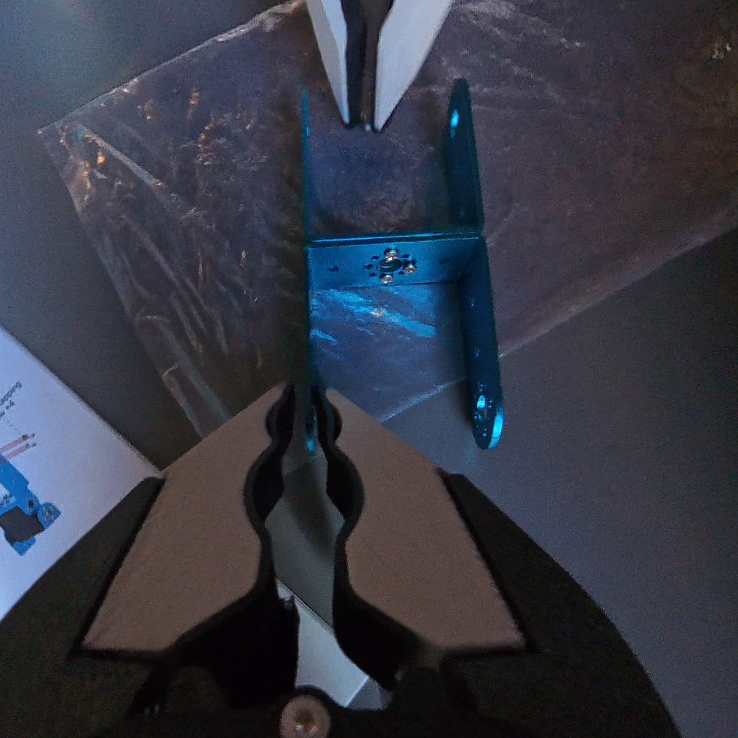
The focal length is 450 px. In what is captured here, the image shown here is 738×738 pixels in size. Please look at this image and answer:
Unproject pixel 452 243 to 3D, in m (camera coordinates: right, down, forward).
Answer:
(0.024, -0.036, 0.151)

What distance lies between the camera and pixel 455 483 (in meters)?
0.09

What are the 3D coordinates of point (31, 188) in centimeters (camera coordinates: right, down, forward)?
(-13.6, -7.0, 17.6)

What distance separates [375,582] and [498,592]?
0.063ft

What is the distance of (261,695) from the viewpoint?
0.397 ft

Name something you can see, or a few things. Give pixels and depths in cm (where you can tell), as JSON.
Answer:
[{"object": "clear plastic bag", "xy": [181, 220]}, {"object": "blue H-shaped metal bracket", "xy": [390, 266], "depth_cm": 15.9}]

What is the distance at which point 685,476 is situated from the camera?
6.08 inches

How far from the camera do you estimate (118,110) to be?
19.0 cm

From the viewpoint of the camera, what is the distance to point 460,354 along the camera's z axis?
0.16 metres

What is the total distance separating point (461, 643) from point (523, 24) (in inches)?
9.22

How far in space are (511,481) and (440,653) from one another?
9.8 cm

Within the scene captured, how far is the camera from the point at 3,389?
14.8 centimetres

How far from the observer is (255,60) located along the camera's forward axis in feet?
0.66

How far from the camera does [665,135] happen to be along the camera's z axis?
0.20m

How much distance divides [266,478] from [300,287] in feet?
0.30
